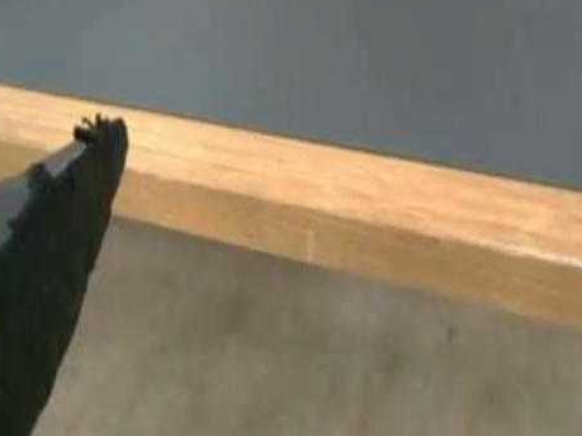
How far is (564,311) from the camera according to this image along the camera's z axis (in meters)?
0.169

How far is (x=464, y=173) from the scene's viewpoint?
0.188m

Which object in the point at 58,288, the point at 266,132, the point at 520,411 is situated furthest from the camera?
the point at 520,411

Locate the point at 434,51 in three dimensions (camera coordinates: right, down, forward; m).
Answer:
(0.056, -0.048, 0.232)

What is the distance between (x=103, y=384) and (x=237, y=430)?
0.264 m

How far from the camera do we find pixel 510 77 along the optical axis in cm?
21.6

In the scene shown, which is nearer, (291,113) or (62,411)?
(291,113)

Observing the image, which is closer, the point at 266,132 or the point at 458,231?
the point at 458,231

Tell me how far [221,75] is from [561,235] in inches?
5.20

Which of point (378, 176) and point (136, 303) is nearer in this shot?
point (378, 176)

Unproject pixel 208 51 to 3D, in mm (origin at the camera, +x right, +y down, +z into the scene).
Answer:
(-33, -51, 250)

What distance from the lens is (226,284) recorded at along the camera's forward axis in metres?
1.271

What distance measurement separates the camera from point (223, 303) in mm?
1246

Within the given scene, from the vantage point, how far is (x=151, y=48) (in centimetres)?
25.7

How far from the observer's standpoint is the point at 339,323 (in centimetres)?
118.9

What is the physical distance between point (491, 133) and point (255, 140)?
0.079 meters

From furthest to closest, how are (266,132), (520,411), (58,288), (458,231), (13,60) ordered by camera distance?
(520,411), (13,60), (266,132), (458,231), (58,288)

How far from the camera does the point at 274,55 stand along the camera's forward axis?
9.54 inches

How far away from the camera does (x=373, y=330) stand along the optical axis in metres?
1.173

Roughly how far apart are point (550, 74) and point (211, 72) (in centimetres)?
12.7

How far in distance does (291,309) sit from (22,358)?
113.7 centimetres

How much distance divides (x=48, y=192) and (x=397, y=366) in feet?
3.514

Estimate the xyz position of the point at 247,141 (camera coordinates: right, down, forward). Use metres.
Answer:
(-0.014, -0.020, 0.212)
